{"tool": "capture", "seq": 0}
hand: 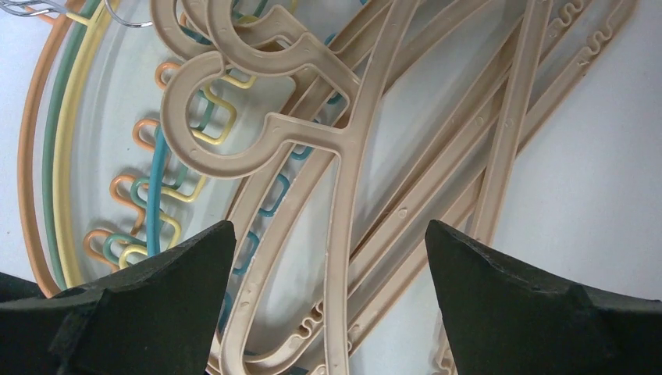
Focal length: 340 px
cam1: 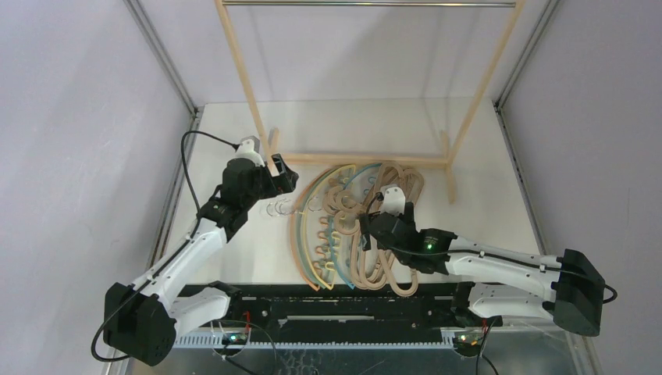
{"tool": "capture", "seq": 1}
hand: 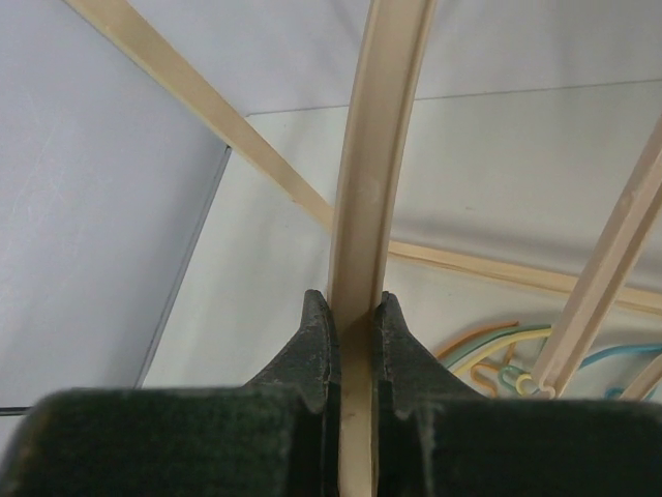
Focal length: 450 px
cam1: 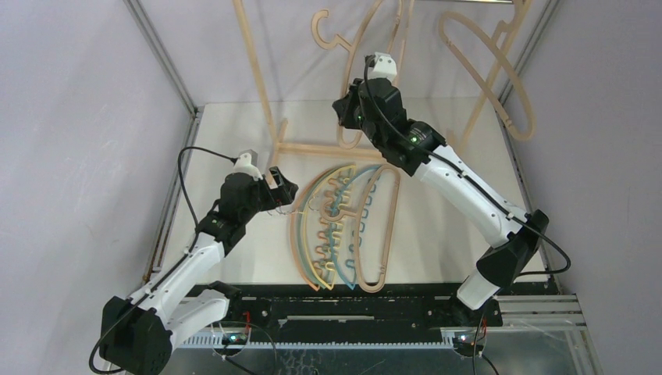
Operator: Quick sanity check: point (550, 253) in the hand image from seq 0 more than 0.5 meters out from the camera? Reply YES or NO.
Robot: NO
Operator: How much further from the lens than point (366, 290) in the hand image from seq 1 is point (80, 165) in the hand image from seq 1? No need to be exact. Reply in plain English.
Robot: Looks like 0.56 meters.
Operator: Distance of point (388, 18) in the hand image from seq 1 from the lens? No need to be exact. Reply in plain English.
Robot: It's 0.10 meters away.
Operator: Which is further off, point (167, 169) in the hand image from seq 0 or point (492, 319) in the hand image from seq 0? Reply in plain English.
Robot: Point (167, 169) in the hand image from seq 0 is further away.
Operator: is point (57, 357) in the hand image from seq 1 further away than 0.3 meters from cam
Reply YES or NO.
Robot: YES
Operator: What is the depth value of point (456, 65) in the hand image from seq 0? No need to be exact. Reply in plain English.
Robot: Estimated at 0.25 meters.
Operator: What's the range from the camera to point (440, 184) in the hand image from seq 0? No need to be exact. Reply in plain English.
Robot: It's roughly 0.24 meters from the lens.
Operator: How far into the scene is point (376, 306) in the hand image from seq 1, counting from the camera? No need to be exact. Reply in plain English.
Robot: 0.12 meters.
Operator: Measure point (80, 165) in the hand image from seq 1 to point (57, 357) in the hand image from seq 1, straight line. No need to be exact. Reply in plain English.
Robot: approx 0.28 meters
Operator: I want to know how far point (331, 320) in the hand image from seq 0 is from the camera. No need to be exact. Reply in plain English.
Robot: I'd say 0.23 meters.
